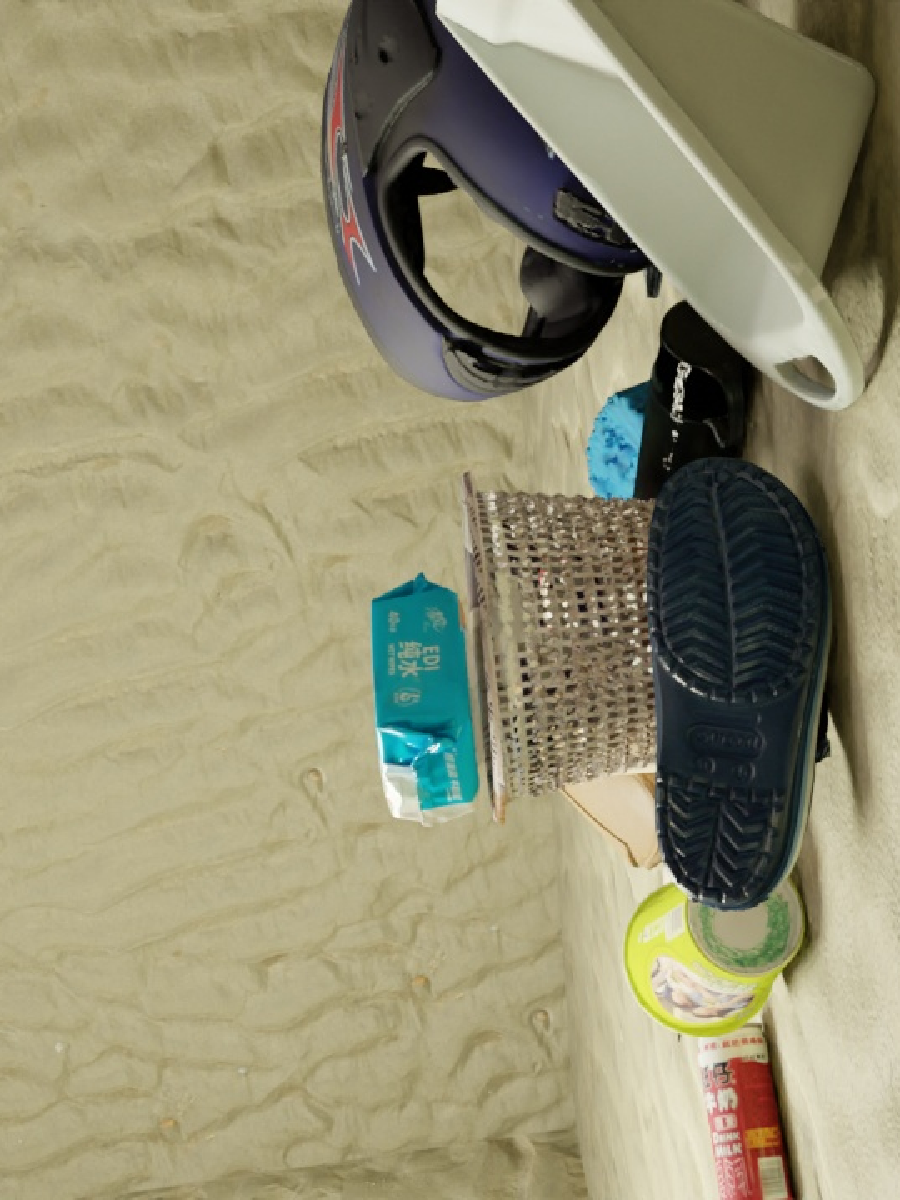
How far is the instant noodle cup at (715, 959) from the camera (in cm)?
101.9
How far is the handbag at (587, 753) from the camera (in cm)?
136.6
